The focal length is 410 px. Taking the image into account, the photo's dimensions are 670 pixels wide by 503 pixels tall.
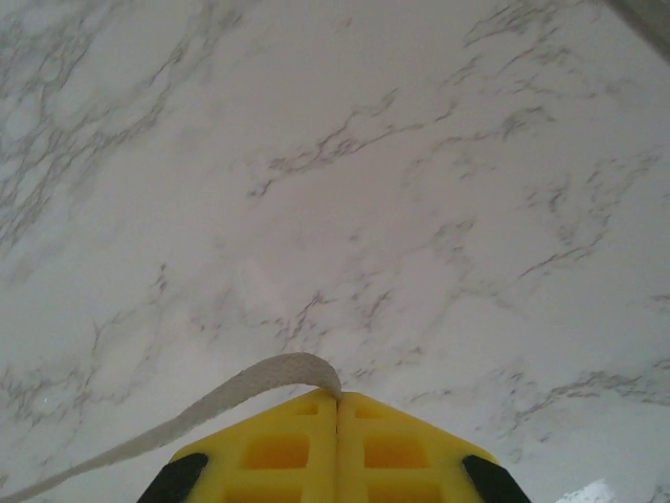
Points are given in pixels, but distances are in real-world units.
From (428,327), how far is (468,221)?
0.06 metres

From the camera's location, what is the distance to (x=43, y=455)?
0.764 feet

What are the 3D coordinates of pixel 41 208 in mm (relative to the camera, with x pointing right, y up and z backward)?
(-185, 30, -257)

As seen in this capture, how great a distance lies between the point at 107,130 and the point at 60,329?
0.407 ft

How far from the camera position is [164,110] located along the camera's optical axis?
9.75 inches

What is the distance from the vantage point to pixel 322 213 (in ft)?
0.71

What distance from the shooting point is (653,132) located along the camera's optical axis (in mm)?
190

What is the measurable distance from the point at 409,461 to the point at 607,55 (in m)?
0.22

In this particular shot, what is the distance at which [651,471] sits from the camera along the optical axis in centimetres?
17.2

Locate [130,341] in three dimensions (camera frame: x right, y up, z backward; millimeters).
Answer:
(-115, -49, -231)

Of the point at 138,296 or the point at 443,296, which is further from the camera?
the point at 138,296

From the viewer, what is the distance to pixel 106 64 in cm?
26.2

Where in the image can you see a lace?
(272, 369)

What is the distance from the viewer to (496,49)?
0.691 feet

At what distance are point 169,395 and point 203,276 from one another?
0.220ft

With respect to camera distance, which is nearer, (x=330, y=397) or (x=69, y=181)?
(x=330, y=397)

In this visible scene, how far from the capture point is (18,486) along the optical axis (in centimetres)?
23.3

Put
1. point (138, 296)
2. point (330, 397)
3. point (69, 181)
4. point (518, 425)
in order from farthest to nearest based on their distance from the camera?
1. point (69, 181)
2. point (138, 296)
3. point (518, 425)
4. point (330, 397)
